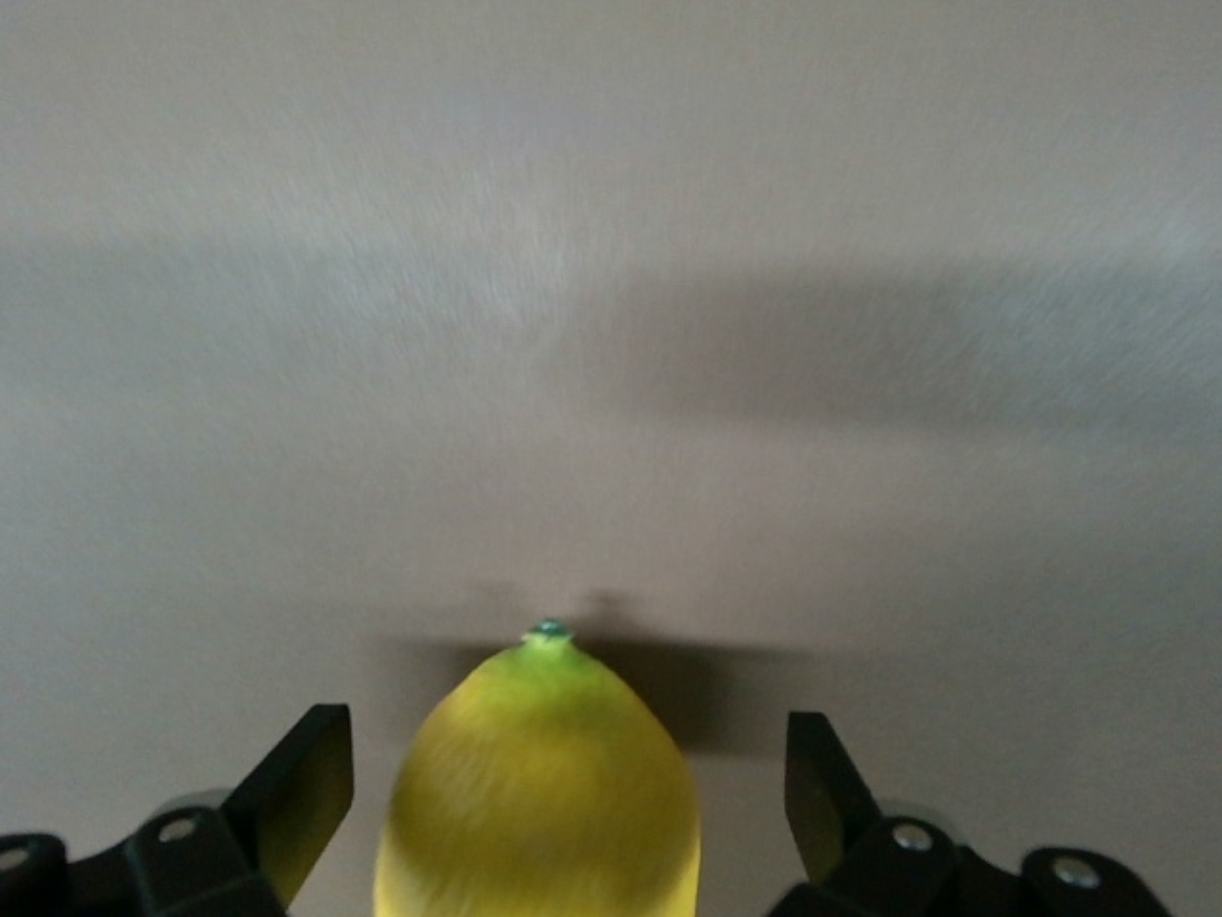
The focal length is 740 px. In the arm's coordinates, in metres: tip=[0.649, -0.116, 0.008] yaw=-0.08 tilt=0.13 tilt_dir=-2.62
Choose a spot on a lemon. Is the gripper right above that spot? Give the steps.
Lemon: at (539, 803)
Where the gripper would land: (570, 746)
Gap right in the picture ≈ 0.002 m
Gap up in the picture ≈ 0.011 m, ignoring height (the point only appears below the landing spot because of the viewpoint)
Picture right, in the arm's axes = (cos(yaw), sin(yaw)) = (cos(-0.08), sin(-0.08)) = (0.997, -0.080)
Picture up, in the arm's axes = (-sin(yaw), cos(yaw)) = (0.080, 0.997)
Move = gap right * picture right + gap up * picture up = 0.002 * (0.997, -0.080) + 0.011 * (0.080, 0.997) = (0.003, 0.011) m
Target = tip + move = (0.649, -0.116) + (0.003, 0.011) = (0.652, -0.105) m
Distance to move = sqrt(0.003^2 + 0.011^2) = 0.011 m
Lined up (within 0.02 m)? 0.011 < 0.02, so yes
